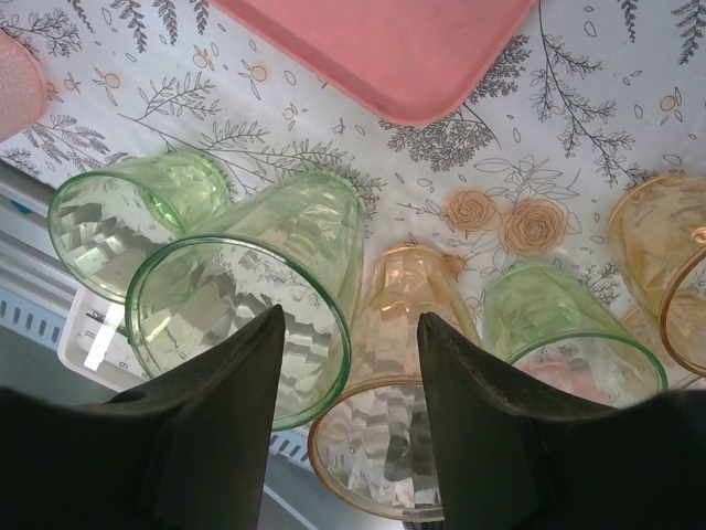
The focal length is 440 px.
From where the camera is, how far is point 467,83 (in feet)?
0.747

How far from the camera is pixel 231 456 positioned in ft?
0.282

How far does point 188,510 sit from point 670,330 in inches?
8.20

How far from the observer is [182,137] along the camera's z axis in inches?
10.37

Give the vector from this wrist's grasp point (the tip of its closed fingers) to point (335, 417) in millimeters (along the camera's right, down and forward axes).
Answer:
(-6, 45, 29)

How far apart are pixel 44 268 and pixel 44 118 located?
0.380 ft

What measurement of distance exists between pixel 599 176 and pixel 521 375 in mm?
206

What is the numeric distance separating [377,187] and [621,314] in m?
0.185

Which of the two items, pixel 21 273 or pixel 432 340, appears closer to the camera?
pixel 432 340

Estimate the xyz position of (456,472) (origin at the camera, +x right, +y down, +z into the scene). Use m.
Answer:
(0.021, 0.044, 0.091)

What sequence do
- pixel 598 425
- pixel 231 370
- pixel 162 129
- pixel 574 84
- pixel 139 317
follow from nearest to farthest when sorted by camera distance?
1. pixel 598 425
2. pixel 231 370
3. pixel 139 317
4. pixel 574 84
5. pixel 162 129

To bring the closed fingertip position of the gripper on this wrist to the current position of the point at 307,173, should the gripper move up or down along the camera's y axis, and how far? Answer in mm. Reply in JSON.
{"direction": "up", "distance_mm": 72}

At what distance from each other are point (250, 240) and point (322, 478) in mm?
107

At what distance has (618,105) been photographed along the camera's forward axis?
230 millimetres

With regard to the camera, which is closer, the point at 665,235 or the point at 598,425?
the point at 598,425

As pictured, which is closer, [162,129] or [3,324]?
[162,129]

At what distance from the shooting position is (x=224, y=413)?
8.1cm

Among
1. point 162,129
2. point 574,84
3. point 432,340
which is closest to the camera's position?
point 432,340

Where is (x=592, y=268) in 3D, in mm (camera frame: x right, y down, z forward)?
(152, 4, 276)

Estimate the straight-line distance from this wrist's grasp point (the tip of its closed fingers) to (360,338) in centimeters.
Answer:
4.3

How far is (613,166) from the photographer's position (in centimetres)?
24.5

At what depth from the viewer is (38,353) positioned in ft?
1.194

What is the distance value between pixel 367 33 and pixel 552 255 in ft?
0.565

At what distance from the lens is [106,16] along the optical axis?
23.6cm

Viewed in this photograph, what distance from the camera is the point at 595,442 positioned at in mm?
45

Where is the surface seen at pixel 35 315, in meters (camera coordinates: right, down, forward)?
(-0.255, 0.041, 0.342)

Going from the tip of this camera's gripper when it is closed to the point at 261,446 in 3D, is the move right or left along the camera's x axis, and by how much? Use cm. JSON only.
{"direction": "left", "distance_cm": 2.3}
